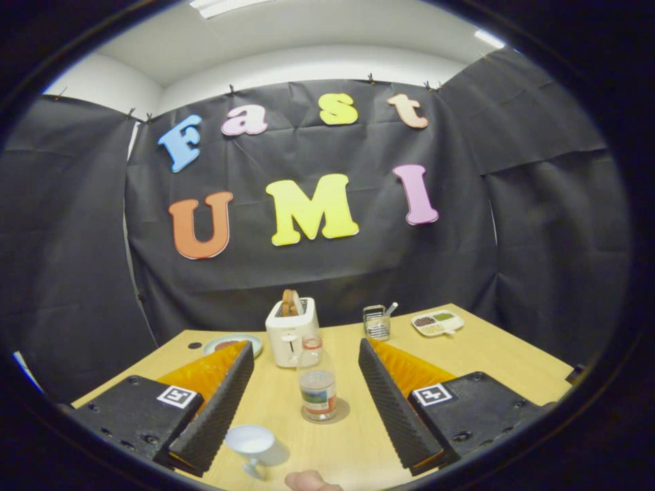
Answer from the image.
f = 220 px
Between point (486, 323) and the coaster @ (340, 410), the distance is 55.8 centimeters.
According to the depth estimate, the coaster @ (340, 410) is 32.4 centimeters from the camera.
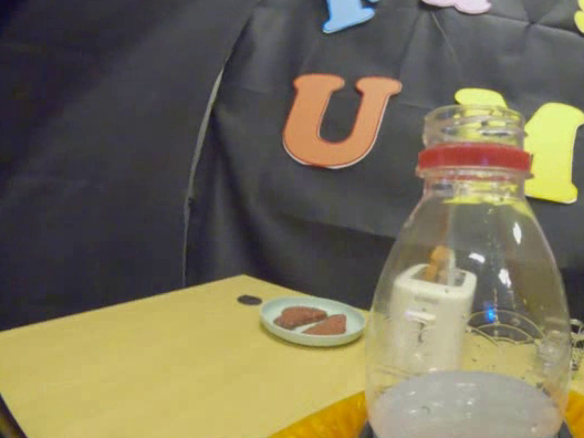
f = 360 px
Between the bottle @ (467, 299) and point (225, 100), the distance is 112.5 centimeters.
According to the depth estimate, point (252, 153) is 102.9 centimeters from the camera.
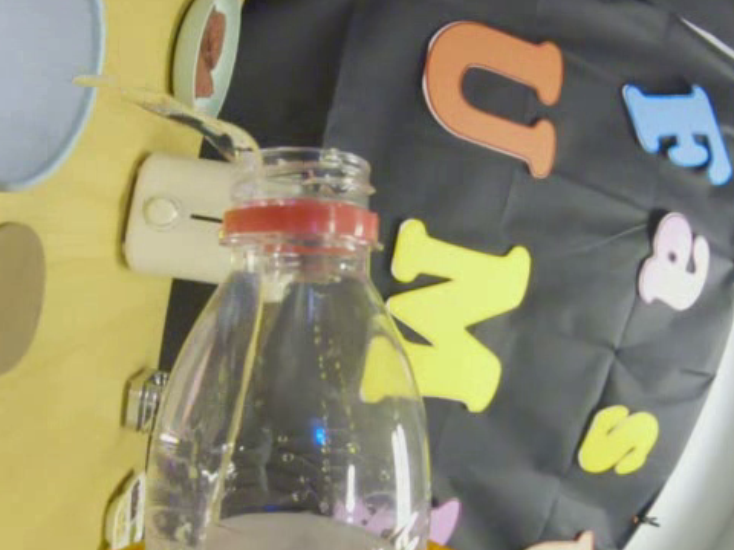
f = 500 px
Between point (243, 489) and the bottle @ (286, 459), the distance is 1.0 centimeters.
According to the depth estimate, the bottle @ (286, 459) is 8.2 centimeters from the camera.
